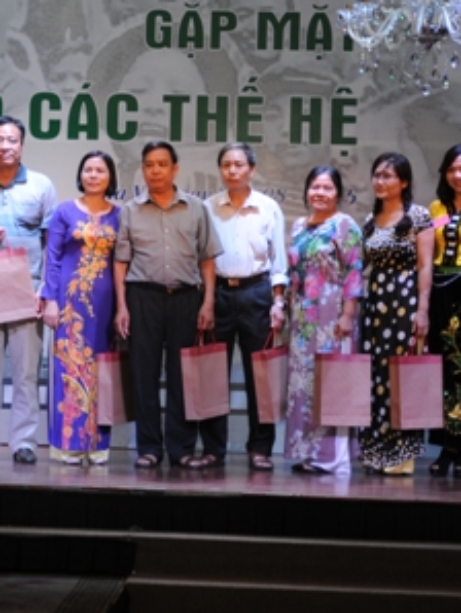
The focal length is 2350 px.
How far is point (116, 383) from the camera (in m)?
12.100
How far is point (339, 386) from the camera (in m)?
11.750
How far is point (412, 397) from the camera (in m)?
11.700
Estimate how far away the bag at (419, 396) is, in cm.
1175.0
